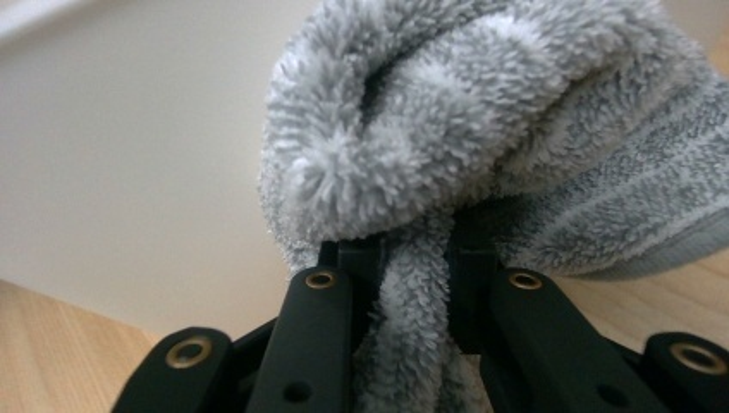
depth reading for the point at column 604, row 102 (millimetres)	81
camera range to the point at column 599, row 50 (millimetres)	72
line length the point at column 604, row 102 to the point at column 647, row 307 (millimetres)	105
